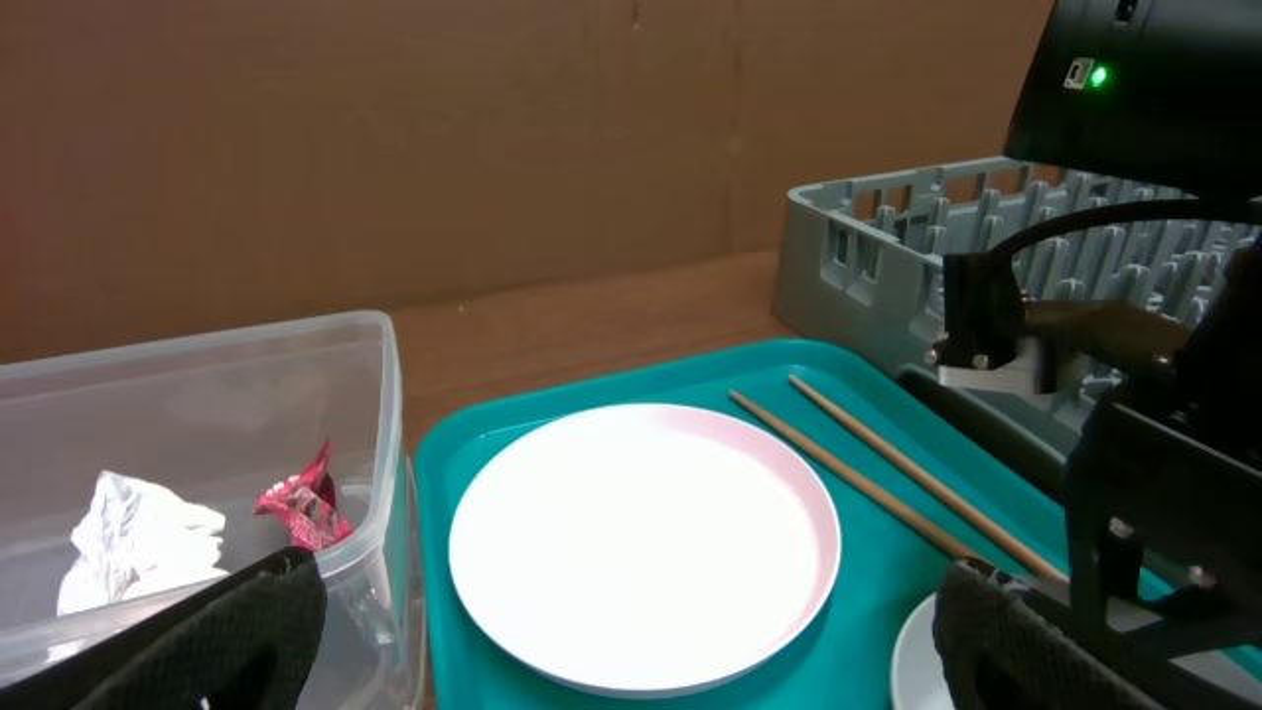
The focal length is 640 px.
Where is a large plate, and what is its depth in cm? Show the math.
Position in the image: (641, 543)
Opposite edges: (448, 549), (839, 549)
Span in the image = 839 - 448 = 391 px
Actual span ~ 17.8 cm
Distance from the camera = focal length * actual span / span in the image = 640 * 17.8 / 391 = 29.1 cm
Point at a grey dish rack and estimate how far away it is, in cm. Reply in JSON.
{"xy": [866, 249], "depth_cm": 43.6}
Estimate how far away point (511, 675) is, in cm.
26.2
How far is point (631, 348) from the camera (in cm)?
50.7
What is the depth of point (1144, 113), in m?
0.16
